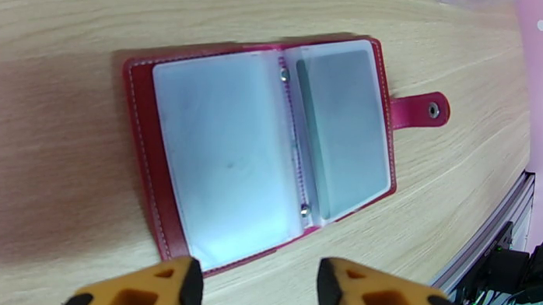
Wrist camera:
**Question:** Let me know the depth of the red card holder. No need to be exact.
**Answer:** 6 inches

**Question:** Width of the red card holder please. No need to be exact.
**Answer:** 4 inches

